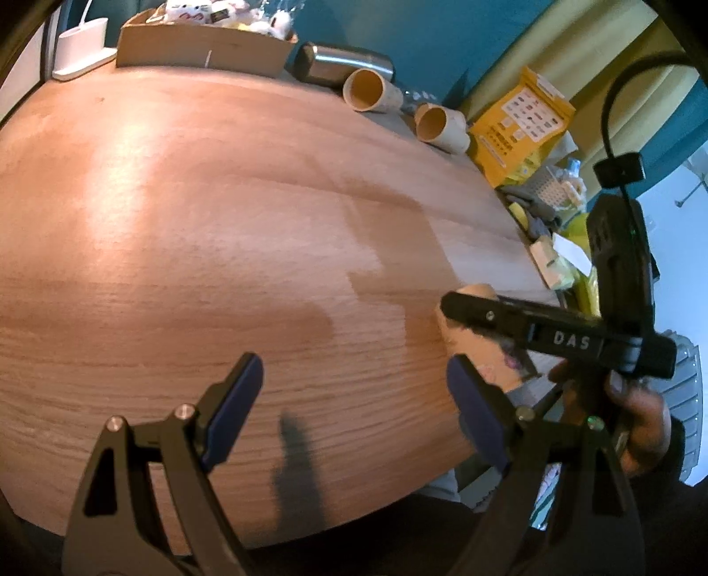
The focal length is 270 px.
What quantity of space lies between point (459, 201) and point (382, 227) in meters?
0.189

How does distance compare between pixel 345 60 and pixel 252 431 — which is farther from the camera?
pixel 345 60

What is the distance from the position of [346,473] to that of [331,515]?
0.028 m

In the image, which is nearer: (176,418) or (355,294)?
(176,418)

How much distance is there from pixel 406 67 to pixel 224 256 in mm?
524

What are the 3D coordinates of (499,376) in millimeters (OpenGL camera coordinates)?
(91, -55, -144)

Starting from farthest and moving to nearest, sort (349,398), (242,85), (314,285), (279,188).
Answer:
(242,85) → (279,188) → (314,285) → (349,398)

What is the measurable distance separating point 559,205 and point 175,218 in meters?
0.659

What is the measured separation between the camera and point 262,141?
216mm

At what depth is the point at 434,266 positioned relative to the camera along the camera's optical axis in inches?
9.98

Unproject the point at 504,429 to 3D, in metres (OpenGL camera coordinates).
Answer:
(0.044, -0.042, -0.063)

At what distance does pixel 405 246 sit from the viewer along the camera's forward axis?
0.799 ft

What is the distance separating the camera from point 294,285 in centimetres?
17.0

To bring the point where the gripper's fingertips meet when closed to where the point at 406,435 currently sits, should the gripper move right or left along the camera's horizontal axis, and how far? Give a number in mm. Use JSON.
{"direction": "right", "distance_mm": 36}

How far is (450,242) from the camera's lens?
290 mm

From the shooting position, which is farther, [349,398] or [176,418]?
[349,398]

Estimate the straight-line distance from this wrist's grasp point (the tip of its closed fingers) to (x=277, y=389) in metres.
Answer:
0.045

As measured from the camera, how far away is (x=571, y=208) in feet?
1.414

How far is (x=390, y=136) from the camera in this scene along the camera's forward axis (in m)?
0.352

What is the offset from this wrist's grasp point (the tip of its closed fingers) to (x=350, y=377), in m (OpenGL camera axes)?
(-0.001, -0.020, -0.029)

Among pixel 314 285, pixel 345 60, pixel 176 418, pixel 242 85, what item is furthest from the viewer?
pixel 345 60

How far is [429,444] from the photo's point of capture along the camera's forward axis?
0.164 metres

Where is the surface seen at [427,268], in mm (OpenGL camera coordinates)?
(69, 18, -246)

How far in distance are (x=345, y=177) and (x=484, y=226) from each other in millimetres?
234

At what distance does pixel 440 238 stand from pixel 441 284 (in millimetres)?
64

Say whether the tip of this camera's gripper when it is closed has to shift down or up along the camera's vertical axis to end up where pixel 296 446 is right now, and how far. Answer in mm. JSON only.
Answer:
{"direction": "down", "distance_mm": 50}

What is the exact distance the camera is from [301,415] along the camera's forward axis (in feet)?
0.442
